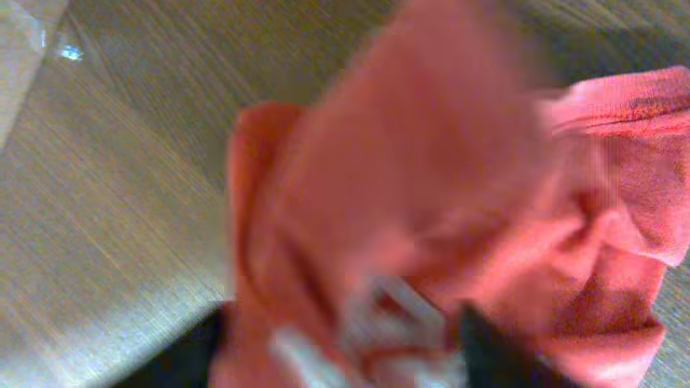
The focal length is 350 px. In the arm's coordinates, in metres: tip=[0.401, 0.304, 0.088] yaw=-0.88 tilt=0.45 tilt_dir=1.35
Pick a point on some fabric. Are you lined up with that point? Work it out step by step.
Fabric: at (437, 192)
Going straight down, the gripper lands at: (393, 241)
Gap right in the picture ≈ 0.020 m
Gap up in the picture ≈ 0.026 m
Picture right, in the arm's axes = (cos(yaw), sin(yaw)) = (cos(-0.88), sin(-0.88)) = (0.637, -0.771)
Picture up, in the arm's axes = (-sin(yaw), cos(yaw)) = (0.771, 0.637)
Move = gap right * picture right + gap up * picture up = 0.020 * (0.637, -0.771) + 0.026 * (0.771, 0.637) = (0.033, 0.001) m
Target = tip + move = (0.401, 0.304) + (0.033, 0.001) = (0.434, 0.305) m
Length of the move = sqrt(0.033^2 + 0.001^2) = 0.033 m
Lined up (within 0.02 m)? 0.033 >= 0.02, so no
